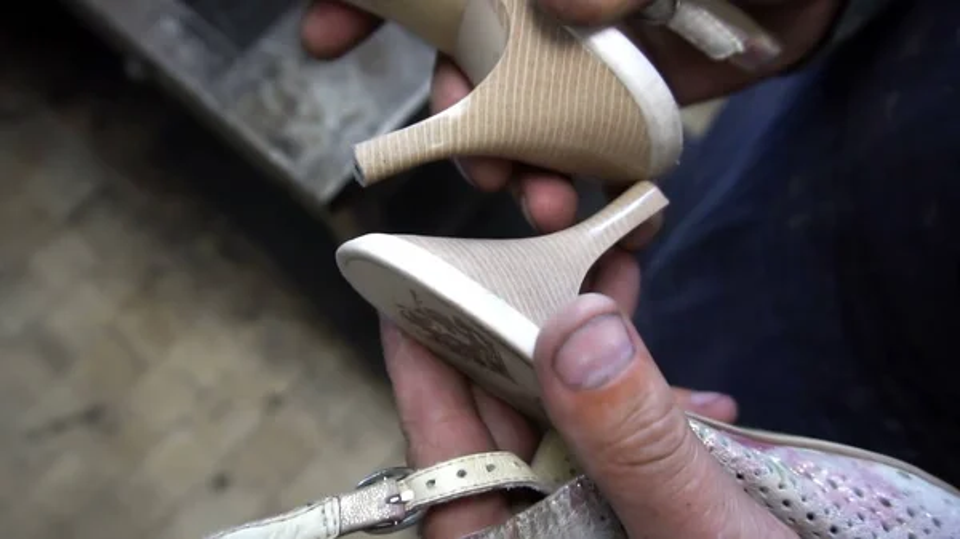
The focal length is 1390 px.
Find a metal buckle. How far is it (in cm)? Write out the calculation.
Position in the image: (392, 499)
Opposite edges: (386, 469), (397, 530)
Span in pixels = √((397 − 386)² + (530 − 469)²) = 62 px
Physical span ≈ 1.6 cm
Depth = focal length × physical span / span in pixels = 1390 × 1.6 / 62 = 35.9 cm
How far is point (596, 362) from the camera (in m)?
0.30
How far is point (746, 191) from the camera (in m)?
0.45
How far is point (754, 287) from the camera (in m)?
0.44
